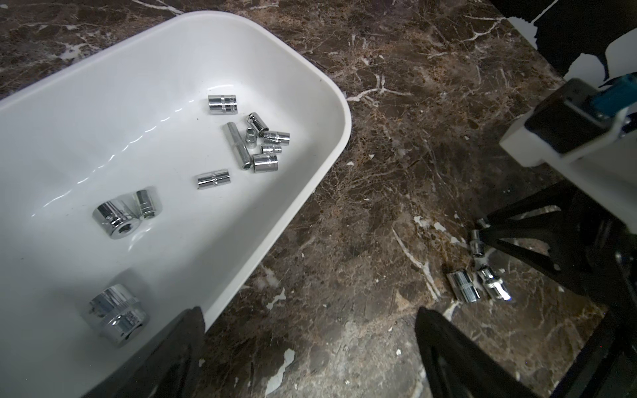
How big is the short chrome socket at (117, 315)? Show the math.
Physical span: about 3.2 cm
Edges: (97, 295), (135, 334)
Span in the image = sqrt((135 - 97)^2 + (334 - 295)^2) = 54 px
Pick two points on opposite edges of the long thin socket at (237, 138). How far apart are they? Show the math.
Physical span: about 4.7 cm
Edges: (231, 122), (248, 169)
Span in the image = sqrt((248 - 231)^2 + (169 - 122)^2) = 50 px
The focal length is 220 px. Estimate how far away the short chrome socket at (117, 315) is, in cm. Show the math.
Distance from the camera = focal length * physical span / span in the image = 220 * 3.2 / 54 = 13.0 cm
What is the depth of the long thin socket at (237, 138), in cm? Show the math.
Distance from the camera = focal length * physical span / span in the image = 220 * 4.7 / 50 = 20.7 cm
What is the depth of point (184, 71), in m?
0.20
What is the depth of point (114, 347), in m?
0.14
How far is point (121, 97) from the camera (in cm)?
16.8
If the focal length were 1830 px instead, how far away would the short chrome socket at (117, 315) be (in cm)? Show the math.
Distance from the camera = focal length * physical span / span in the image = 1830 * 3.2 / 54 = 108.4 cm
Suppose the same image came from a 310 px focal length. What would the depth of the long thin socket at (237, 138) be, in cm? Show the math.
Distance from the camera = focal length * physical span / span in the image = 310 * 4.7 / 50 = 29.1 cm
